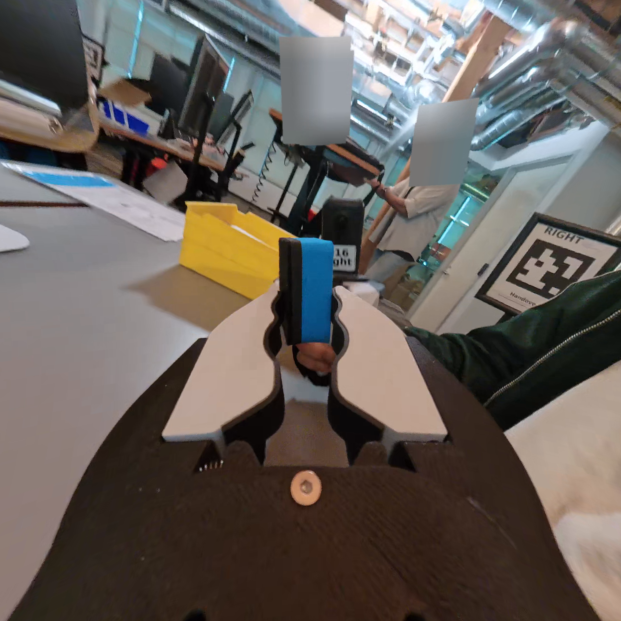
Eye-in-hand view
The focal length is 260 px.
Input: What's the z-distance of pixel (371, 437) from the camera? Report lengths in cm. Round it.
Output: Around 7 centimeters.
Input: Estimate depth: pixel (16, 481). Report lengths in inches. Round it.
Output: Its depth is about 5 inches.
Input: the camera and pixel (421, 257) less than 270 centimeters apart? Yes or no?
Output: no
